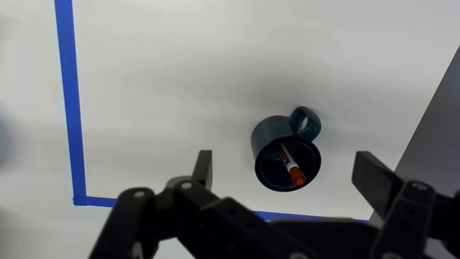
the mug cup near x=271, y=143 width (real) = 4 inches
